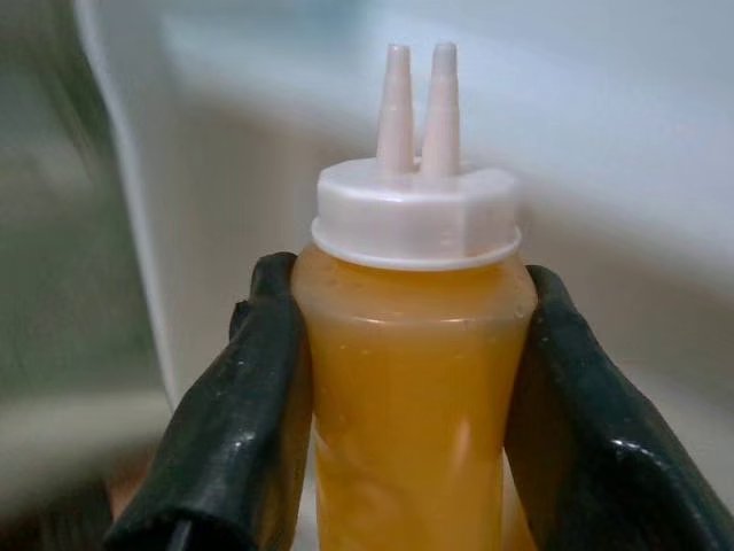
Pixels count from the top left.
### How far is the surface at (x=411, y=375) located from the surface at (x=397, y=467)? [centimeters]
1.9 centimeters.

### How far is the orange sauce bottle at (x=414, y=379) located from the surface at (x=451, y=398)? [centimeters]
0.7 centimeters.

### How far is the surface at (x=564, y=290) located from the surface at (x=362, y=295)? [centimeters]
3.7 centimeters.

